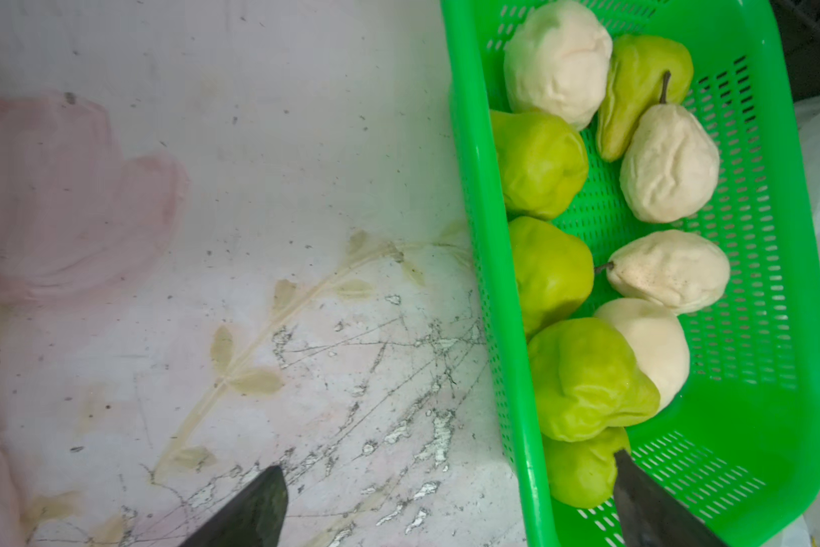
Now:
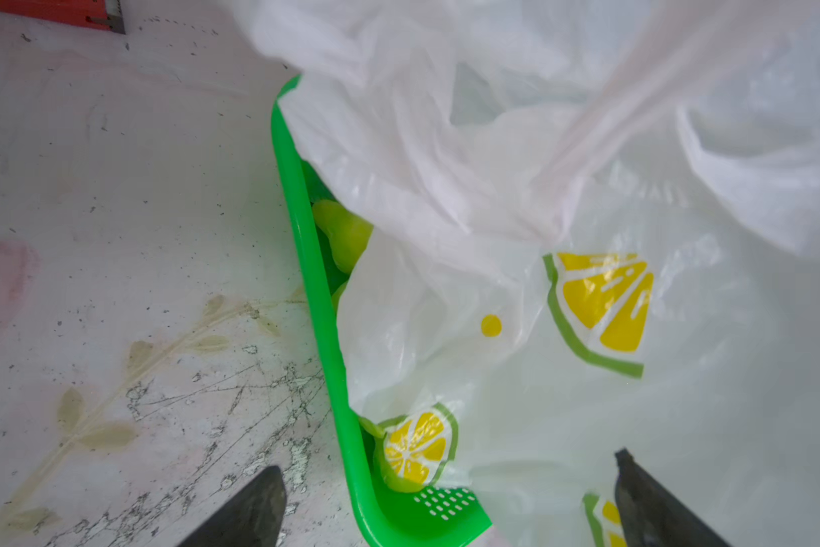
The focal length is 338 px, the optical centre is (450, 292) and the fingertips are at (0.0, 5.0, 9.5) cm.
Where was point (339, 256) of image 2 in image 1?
[510, 185]
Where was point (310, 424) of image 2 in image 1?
[454, 394]
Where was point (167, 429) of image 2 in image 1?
[311, 382]
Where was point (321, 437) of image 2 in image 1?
[466, 412]
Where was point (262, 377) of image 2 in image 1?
[405, 333]
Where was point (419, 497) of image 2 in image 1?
[587, 513]
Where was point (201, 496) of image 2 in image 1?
[343, 458]
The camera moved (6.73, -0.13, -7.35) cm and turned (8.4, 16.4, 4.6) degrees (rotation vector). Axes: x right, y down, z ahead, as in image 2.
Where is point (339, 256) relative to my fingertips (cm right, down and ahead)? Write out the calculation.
Same point in image 1: (510, 185)
Lens distortion: small
Without the rotation = (510, 185) rotated by (-8.4, -16.4, -4.6) degrees = (406, 238)
Parallax in x = 406 − 339 = 67 px
Pixels from centre = 406 − 450 = -44 px
Depth = (focal length × move right − pixels from centre × move ahead) / parallax = (338 × 6.73 − (-44) × (-7.35)) / 67 = (2274.74 − 323.4) / 67 = 1951.34 / 67 = 29.1 cm
Right of the camera = (x − centre x) × depth / focal length = (339 − 450) × 29.1 / 338 = -9.6 cm
Down from the camera = (y − centre y) × depth / focal length = (256 − 292) × 29.1 / 338 = -3.1 cm
From the fingertips = (right, down, depth) − fingertips = (-9.6, -3.1, 29.1) − (0.0, 5.0, 9.5) = (-9.6, -8.1, 19.6) cm
Between the fingers? no
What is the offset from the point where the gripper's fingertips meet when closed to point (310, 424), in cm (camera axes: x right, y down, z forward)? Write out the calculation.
Same point in image 1: (454, 394)
Lens distortion: small
Without the rotation = (454, 394) rotated by (-8.4, -16.4, -4.6) degrees = (363, 460)
Parallax in x = 363 − 310 = 53 px
Pixels from centre = 363 − 450 = -87 px
Depth = (focal length × move right − pixels from centre × move ahead) / parallax = (338 × 6.73 − (-87) × (-7.35)) / 53 = (2274.74 − 639.45) / 53 = 1635.29 / 53 = 30.9 cm
Right of the camera ≈ -12.8 cm
Down from the camera ≈ 11.2 cm
From the fingertips = (right, down, depth) − fingertips = (-12.8, 11.2, 30.9) − (0.0, 5.0, 9.5) = (-12.8, 6.2, 21.4) cm
Between the fingers? no
